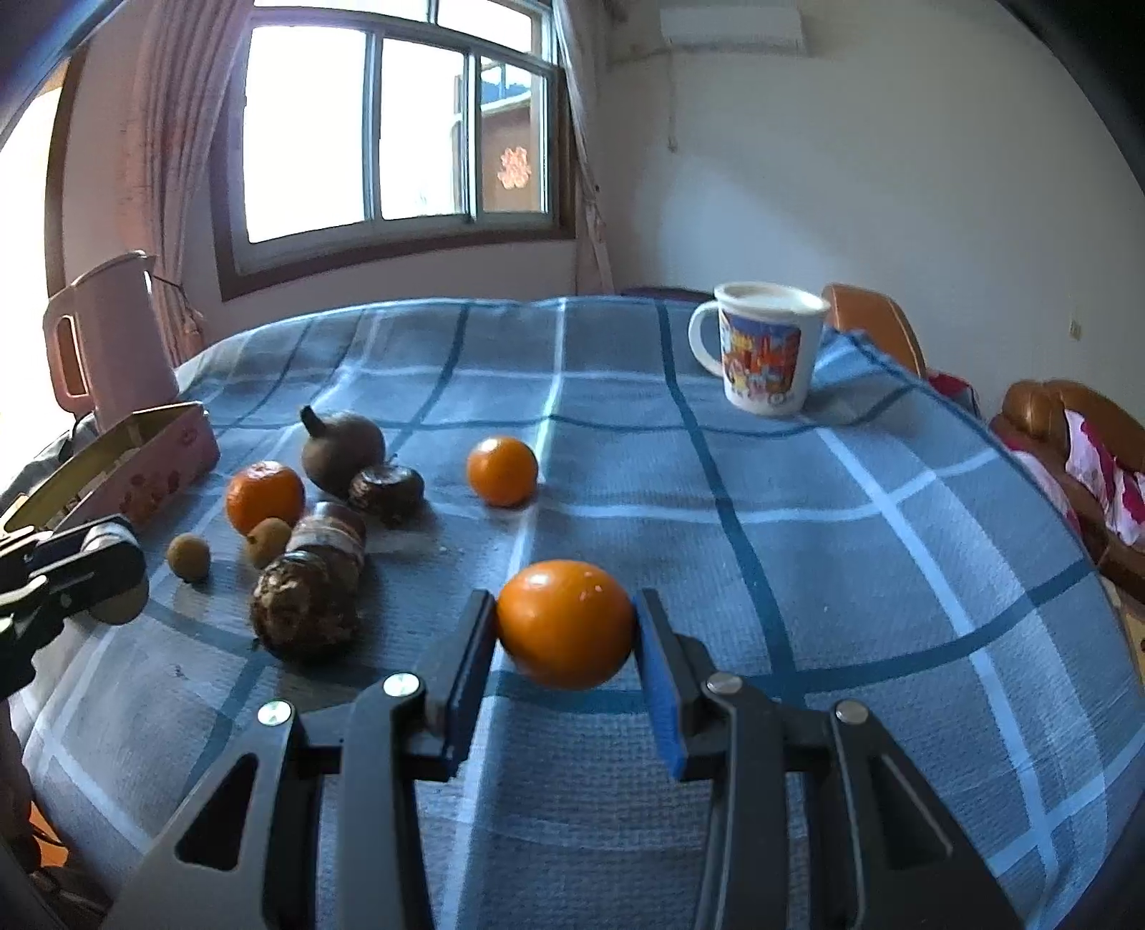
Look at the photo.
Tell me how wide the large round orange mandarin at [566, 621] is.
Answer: 3.4 centimetres
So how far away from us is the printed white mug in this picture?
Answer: 28.1 centimetres
